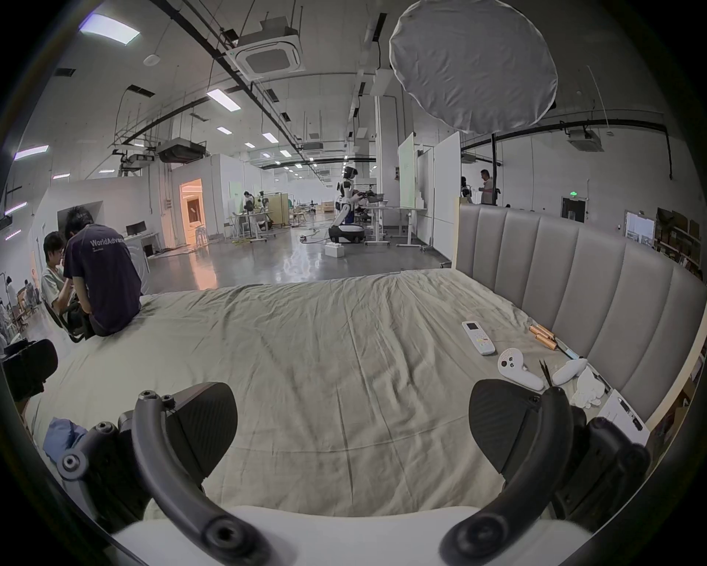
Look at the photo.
Q1. Let me know the depth of the spot at pixel (x=524, y=193). In metres, please. Format: JSON
A1. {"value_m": 5.72}

Q2. what is distance of the spot at pixel (x=213, y=202) to the camera
In metres, please. Format: JSON
A2. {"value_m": 5.56}

Q3. Depth of the spot at pixel (x=449, y=256) from the viewer (metres)? Format: JSON
A3. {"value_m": 2.71}

Q4. Which of the spot at pixel (x=361, y=403) and the spot at pixel (x=429, y=244) is at the front, depth-wise? Format: JSON
A4. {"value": "spot at pixel (x=361, y=403)"}

Q5. Is it the case that the spot at pixel (x=392, y=174) lies farther from the camera than the spot at pixel (x=410, y=196)? Format: JSON
A5. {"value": true}

Q6. how far apart the spot at pixel (x=213, y=202) and the spot at pixel (x=392, y=174)
In metres, please. Format: JSON
A6. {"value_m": 5.73}

